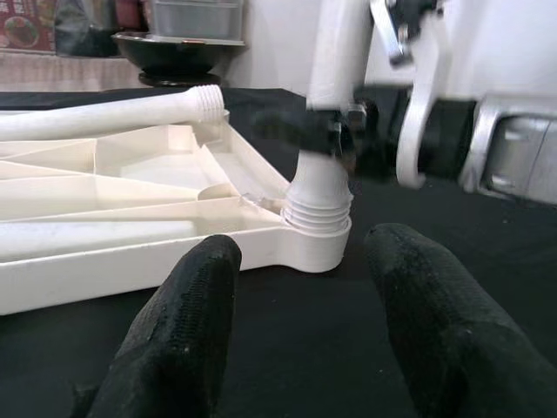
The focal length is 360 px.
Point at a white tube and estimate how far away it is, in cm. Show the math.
Location: (200, 104)
Edge pixels: (109, 103), (113, 130)
Size in pixels = √((113 - 109)² + (130 - 103)²) = 27 px
Real size ≈ 3.3 cm
Distance from the camera = focal length · real size / size in pixels = 360 · 3.3 / 27 = 44.0 cm
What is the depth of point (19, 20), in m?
1.034
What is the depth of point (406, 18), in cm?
20.0
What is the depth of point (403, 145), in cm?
20.9
